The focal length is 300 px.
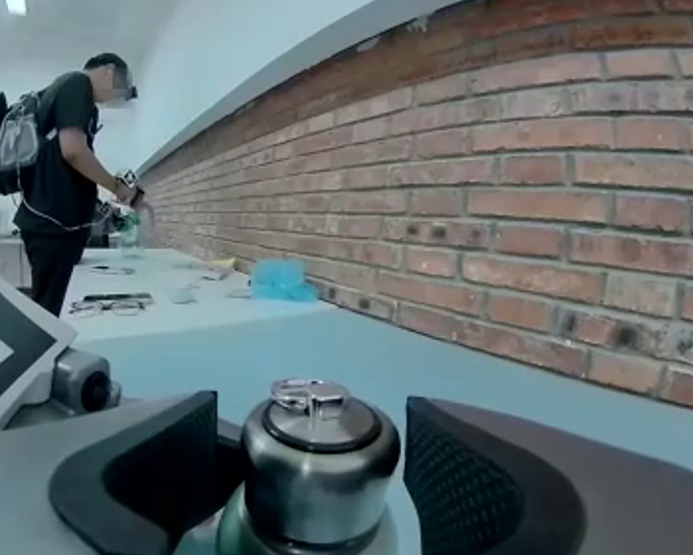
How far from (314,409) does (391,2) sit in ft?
2.217

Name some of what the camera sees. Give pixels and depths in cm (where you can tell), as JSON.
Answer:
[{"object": "small metal ring", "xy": [307, 397]}, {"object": "lid", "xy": [320, 476], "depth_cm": 7.2}]

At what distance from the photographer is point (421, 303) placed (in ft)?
1.915

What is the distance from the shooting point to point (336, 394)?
0.095 meters

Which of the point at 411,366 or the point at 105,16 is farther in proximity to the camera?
the point at 105,16

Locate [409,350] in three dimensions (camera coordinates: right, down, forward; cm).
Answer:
(10.9, 12.5, 50.7)

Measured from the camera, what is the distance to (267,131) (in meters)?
0.940

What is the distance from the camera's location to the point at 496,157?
46.5cm

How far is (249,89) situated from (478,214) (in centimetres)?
83.7

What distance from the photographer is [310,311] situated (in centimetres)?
67.7

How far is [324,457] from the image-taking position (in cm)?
7.4

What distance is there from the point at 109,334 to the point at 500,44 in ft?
2.757

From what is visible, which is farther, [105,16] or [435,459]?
[105,16]

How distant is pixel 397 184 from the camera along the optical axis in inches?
23.83

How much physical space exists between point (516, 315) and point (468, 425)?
1.513 ft

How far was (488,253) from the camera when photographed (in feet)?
1.608

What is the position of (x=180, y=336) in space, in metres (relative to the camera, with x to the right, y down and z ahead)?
(-0.272, 0.101, 0.446)

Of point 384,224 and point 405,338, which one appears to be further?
point 384,224
